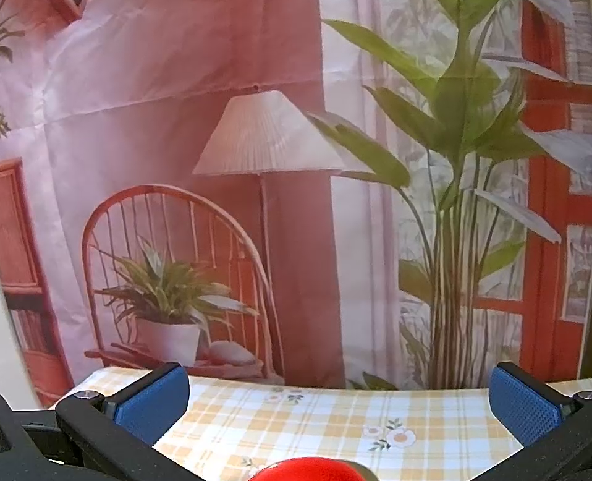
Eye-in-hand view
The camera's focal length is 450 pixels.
Compute the depth of pixel [106, 389] in camera coordinates.
Answer:
It's 72.1 cm away.
Pixel [34, 279] or pixel [495, 141]: which one is farther away from the camera?
Answer:
I think pixel [34, 279].
quick q: pixel [267, 174] under 40 cm from the cam?
Answer:
nope
Measure pixel [236, 75] to pixel [494, 254], straight line.
Answer:
Looks like 46.9 cm.
